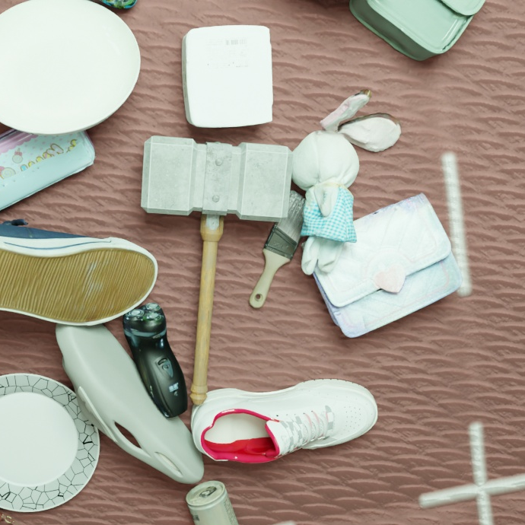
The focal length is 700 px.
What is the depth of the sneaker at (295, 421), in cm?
85.5
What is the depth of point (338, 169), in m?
0.751
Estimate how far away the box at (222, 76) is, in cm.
79.9
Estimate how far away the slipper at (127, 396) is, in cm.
85.1
